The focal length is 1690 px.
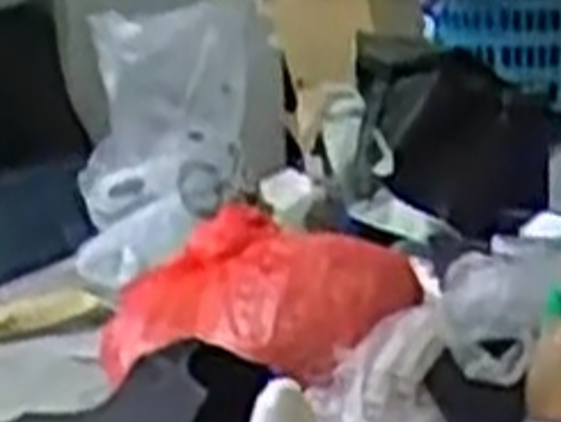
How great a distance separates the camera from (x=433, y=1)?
2432 mm

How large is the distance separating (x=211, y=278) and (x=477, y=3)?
1.16 metres

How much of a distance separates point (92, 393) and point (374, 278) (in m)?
0.27

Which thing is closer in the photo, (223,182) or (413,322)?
(413,322)

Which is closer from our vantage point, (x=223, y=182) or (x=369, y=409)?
(x=369, y=409)

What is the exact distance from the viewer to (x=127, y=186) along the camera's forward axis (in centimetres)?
186.4

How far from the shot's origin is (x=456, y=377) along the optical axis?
123.5 cm

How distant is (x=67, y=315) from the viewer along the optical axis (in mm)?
1623

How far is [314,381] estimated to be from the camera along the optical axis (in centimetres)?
126.9

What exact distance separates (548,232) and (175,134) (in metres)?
0.56

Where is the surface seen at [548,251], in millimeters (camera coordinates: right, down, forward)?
(213, 32, 1335)

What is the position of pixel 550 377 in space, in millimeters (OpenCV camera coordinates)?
(194, 119, 1211)

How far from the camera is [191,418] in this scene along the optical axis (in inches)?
43.37

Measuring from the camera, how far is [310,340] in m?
1.29

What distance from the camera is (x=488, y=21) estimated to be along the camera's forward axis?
2518 mm

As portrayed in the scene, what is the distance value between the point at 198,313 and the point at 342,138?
0.50 metres

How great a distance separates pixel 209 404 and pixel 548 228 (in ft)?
1.47

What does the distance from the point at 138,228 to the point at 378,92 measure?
0.33 metres

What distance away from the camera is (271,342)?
4.205 feet

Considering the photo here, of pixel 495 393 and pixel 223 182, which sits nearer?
pixel 495 393

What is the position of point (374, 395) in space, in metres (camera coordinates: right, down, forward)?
(0.067, 0.130, 1.201)
